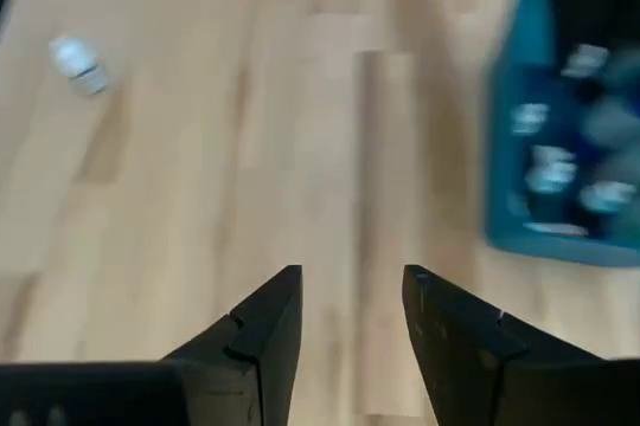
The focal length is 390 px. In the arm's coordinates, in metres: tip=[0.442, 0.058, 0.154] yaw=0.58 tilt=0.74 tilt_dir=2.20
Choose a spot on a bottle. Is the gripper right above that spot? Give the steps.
Bottle: pixel (628, 116)
Spot straight below the gripper: (347, 330)
Error right in the image ≈ 0.177 m
Error up in the image ≈ 0.122 m
Image right, in the arm's axes = (cos(yaw), sin(yaw)) = (cos(0.58), sin(0.58)) = (0.836, 0.548)
Image up, in the arm's axes = (-sin(yaw), cos(yaw)) = (-0.548, 0.836)
Move = error right * image right + error up * image up = 0.177 * (0.836, 0.548) + 0.122 * (-0.548, 0.836) = (0.081, 0.199) m
New position = tip + move = (0.442, 0.058) + (0.081, 0.199) = (0.523, 0.257) m
Length of the move = sqrt(0.081^2 + 0.199^2) = 0.215 m
Lined up (within 0.02 m)? 0.215 >= 0.02, so no
